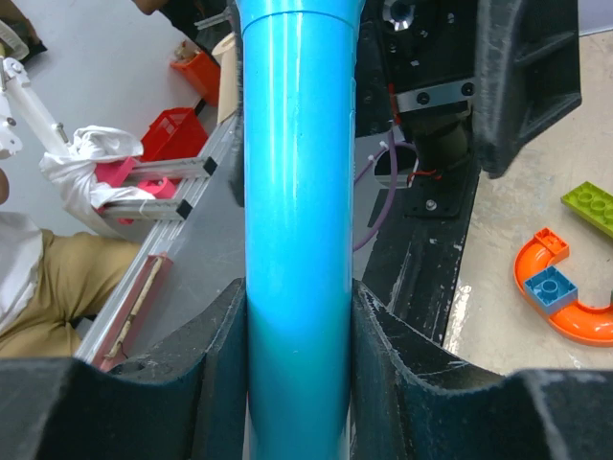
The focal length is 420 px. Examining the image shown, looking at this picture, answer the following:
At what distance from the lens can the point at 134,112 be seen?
2654 mm

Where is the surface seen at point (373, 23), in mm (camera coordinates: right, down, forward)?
(29, -91, 183)

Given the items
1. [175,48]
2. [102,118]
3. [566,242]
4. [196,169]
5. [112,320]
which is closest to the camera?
[566,242]

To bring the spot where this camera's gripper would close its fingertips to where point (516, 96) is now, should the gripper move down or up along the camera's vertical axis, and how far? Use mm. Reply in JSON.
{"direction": "up", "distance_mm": 68}

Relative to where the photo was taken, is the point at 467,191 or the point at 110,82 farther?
the point at 110,82

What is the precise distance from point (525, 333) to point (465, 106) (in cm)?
28.7

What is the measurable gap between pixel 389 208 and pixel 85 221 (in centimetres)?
73.5

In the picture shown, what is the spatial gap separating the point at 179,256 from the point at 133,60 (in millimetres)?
2379

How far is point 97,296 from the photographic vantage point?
95.2 cm

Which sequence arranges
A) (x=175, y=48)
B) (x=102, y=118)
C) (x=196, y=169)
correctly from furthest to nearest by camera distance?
(x=175, y=48)
(x=102, y=118)
(x=196, y=169)

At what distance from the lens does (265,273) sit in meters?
0.116

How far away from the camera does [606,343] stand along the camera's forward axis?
13.74 inches

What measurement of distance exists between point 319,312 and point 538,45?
0.391 ft

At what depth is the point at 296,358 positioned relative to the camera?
0.375 feet

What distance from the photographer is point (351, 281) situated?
0.124 metres

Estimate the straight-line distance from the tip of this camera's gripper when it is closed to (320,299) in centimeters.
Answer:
3.5

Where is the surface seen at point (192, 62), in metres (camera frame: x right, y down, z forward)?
(-0.751, -1.094, 2.724)

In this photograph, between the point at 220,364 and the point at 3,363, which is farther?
the point at 220,364

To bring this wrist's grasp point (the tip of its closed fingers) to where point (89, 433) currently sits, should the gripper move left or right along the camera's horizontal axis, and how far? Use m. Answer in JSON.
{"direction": "left", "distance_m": 0.017}

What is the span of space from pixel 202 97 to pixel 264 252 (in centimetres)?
317.6

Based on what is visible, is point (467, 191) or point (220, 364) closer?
point (220, 364)

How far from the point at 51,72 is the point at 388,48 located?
8.636 feet

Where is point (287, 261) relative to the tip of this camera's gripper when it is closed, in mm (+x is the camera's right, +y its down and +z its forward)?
(-3, -20, -34)

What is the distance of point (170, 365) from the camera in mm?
71

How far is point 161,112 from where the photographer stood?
9.168 feet

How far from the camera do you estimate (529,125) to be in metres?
0.138

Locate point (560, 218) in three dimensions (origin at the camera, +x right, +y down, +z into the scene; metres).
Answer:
(0.273, -0.012, 0.444)
